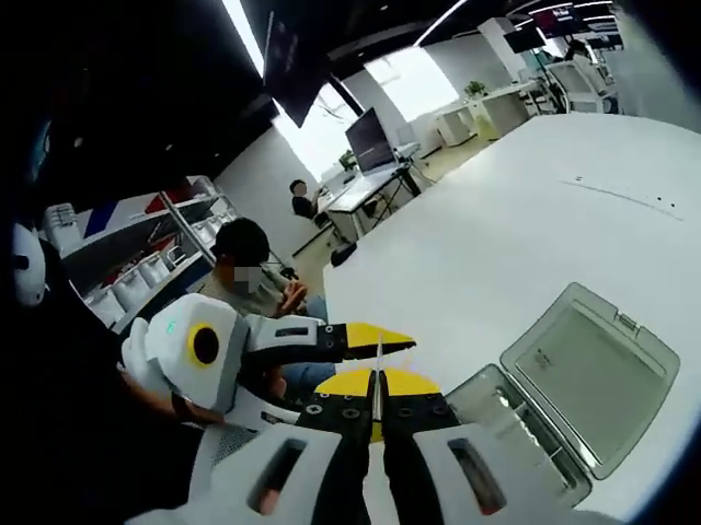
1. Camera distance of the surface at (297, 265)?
~433.5 centimetres
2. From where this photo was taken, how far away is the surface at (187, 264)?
~147.5 centimetres
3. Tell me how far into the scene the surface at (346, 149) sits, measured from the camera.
~409.4 centimetres
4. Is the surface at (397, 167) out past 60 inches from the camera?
Nope
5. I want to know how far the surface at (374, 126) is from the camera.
~72.7 centimetres
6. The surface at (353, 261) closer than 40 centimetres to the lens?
Nope
